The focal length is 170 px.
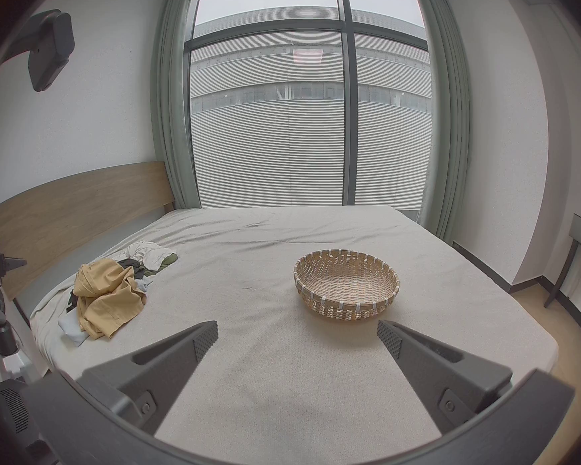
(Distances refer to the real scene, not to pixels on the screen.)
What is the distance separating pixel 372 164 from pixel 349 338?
132.2cm

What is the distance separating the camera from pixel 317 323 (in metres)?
0.366

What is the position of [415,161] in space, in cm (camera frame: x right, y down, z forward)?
(104.6, -60.2, 119.4)

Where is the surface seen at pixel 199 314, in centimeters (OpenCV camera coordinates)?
(-24.8, 22.0, 40.9)

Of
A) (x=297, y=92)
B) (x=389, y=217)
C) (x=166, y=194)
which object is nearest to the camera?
(x=389, y=217)

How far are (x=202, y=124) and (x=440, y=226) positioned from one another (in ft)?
7.583

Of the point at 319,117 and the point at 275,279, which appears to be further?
the point at 319,117

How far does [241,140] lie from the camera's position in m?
1.353

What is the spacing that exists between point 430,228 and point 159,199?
2381 millimetres

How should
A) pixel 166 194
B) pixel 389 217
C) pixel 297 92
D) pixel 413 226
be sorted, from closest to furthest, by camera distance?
pixel 413 226, pixel 389 217, pixel 297 92, pixel 166 194

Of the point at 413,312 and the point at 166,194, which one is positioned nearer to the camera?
the point at 413,312

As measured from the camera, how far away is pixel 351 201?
4.494 ft

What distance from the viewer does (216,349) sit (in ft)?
1.039

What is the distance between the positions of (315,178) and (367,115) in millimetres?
671

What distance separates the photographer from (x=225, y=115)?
1278mm

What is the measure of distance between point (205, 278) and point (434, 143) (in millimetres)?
1746

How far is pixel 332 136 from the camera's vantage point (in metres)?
1.313

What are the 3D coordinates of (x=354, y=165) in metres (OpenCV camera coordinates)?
(0.501, -0.531, 1.262)

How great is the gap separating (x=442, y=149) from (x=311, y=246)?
4.510ft

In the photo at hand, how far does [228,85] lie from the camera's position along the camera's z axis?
117.7 cm

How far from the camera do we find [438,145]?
1013 mm

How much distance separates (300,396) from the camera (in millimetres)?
224
